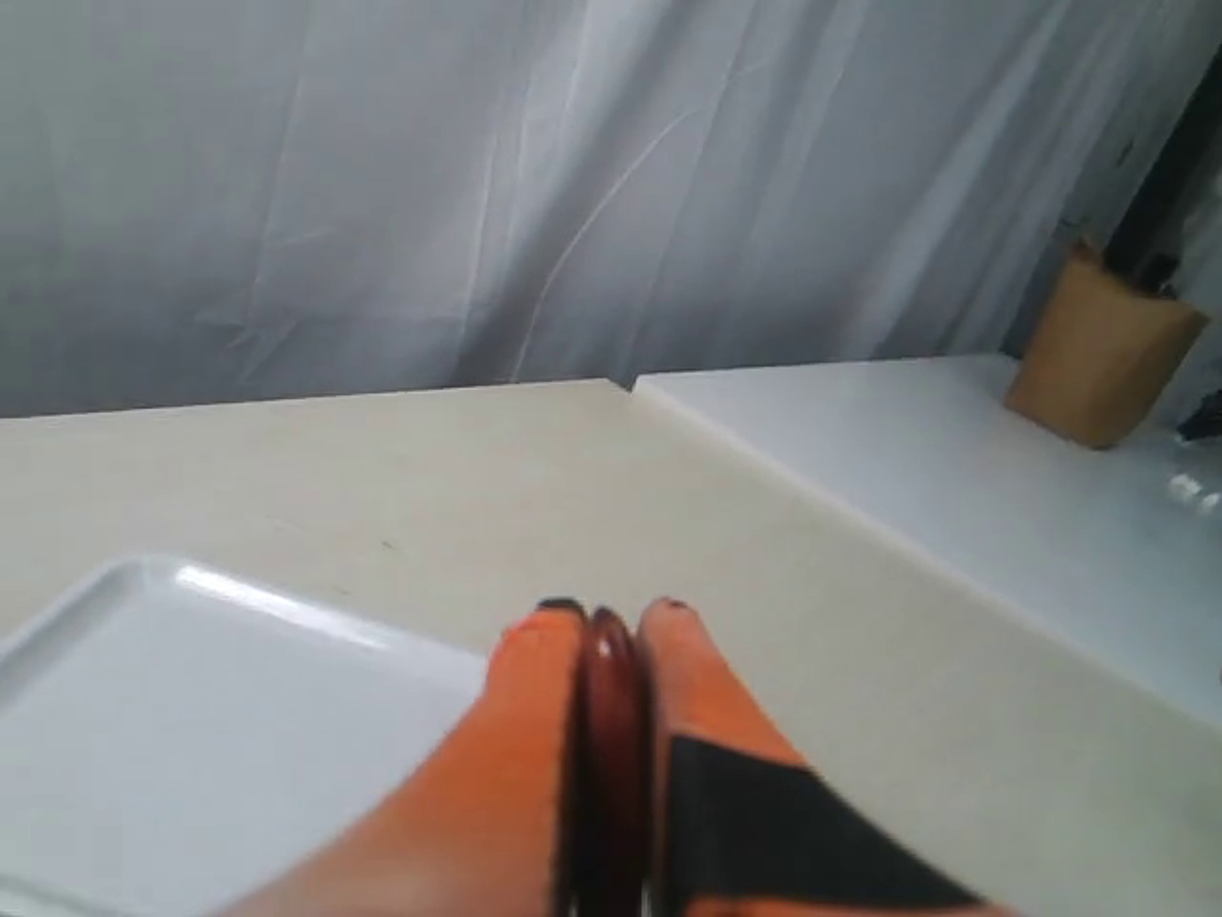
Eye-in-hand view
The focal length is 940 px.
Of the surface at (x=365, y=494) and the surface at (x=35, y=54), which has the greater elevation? The surface at (x=35, y=54).
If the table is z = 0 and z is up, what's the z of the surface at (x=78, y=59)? 179 millimeters.
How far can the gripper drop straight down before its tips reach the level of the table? 224 millimeters.
